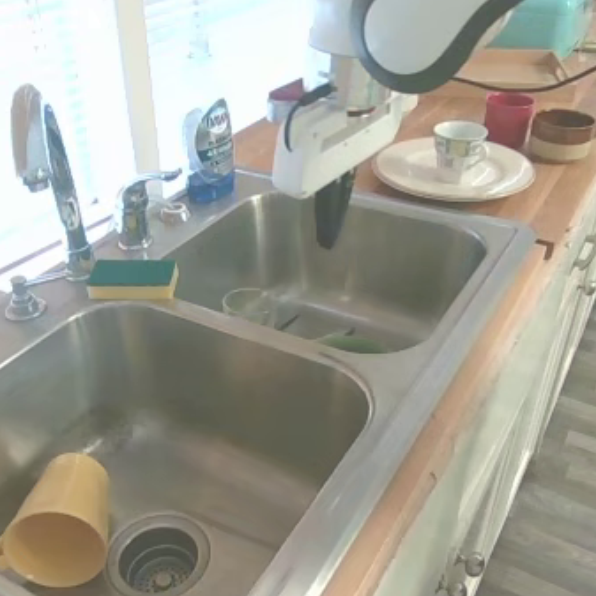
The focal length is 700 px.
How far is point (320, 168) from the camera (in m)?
0.672
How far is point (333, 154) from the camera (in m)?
0.681
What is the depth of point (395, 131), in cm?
77.7
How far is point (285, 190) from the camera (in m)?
0.666
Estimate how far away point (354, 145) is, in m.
0.711
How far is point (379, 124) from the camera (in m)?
0.739
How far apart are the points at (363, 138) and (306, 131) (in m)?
0.111
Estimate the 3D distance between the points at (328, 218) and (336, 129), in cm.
11.7
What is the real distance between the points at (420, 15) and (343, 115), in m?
0.173
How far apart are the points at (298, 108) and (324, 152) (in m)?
0.057
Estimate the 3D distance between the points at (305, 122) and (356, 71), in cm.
6.7
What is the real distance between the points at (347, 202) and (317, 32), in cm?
18.9
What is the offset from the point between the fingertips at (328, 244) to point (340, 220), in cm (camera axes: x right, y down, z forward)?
1.1, -2.5, -2.6
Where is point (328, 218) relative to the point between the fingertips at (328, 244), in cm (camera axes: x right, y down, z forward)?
-0.3, -2.6, -3.5
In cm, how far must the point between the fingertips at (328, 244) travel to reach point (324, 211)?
5.1
